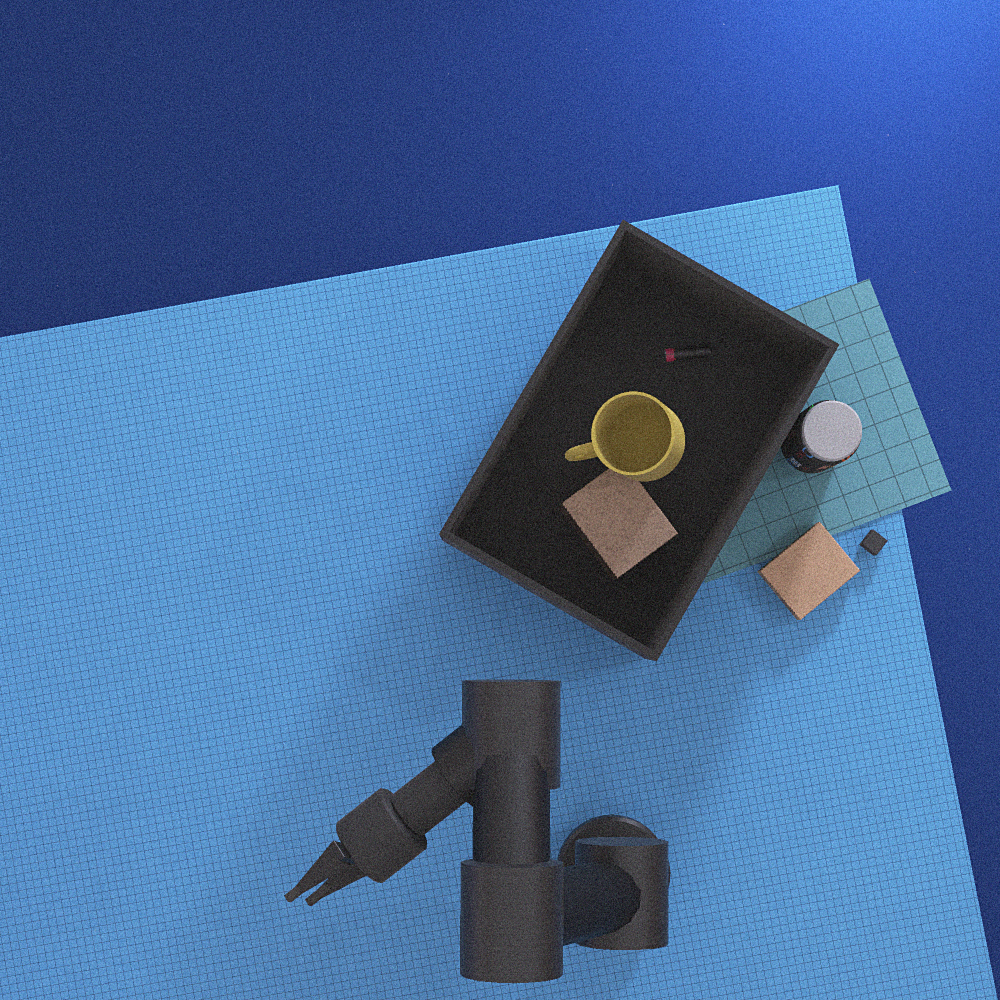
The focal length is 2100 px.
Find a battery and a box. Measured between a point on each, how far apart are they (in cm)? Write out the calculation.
Battery: at (687, 353), depth ~ 233.0 cm
Box: at (808, 571), depth ~ 230.7 cm
Offset across the image ~ 27.5 cm
Depth offset = 233.0 - 230.7 = 2.3 cm
Distance = sqrt(offset across the image**2 + depth offset**2) = sqrt(27.5**2 + 2.3**2) = 27.6 cm
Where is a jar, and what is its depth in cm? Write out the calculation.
Position in the image: (822, 437)
Opposite edges: (799, 414), (845, 460)
Size in pixels = sqrt((845 - 799)**2 + (460 - 414)**2) = 65 px
True size ~ 6.8 cm
Depth = focal length * true size / size in pixels = 2100 * 6.8 / 65 = 219.7 cm
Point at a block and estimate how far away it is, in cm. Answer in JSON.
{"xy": [873, 542], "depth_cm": 231.7}
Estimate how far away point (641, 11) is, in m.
2.997
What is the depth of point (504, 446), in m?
2.294
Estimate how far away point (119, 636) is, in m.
2.330
